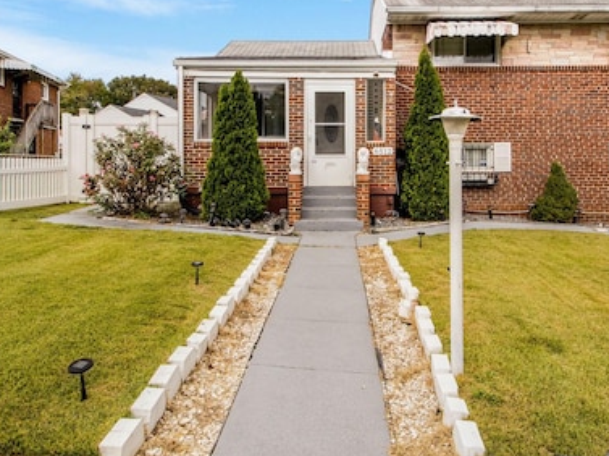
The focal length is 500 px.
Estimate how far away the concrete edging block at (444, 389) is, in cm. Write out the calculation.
Endpoints: (434, 376), (443, 404)
Real span ≈ 21.1 cm
Span in the image = √((443 − 434)² + (404 − 376)²) = 29 px
Depth = focal length × real span ÷ span in the image = 500 × 21.1 ÷ 29 = 363.8 cm
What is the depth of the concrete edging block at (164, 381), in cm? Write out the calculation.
Endpoints: (174, 364), (155, 386)
Real span ≈ 21.2 cm
Span in the image = √((174 − 155)² + (386 − 364)²) = 29 px
Depth = focal length × real span ÷ span in the image = 500 × 21.2 ÷ 29 = 365.5 cm
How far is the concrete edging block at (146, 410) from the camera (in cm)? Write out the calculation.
Endpoints: (164, 389), (142, 423)
Real span ≈ 26.0 cm
Span in the image = √((164 − 142)² + (423 − 389)²) = 40 px
Depth = focal length × real span ÷ span in the image = 500 × 26.0 ÷ 40 = 325.0 cm
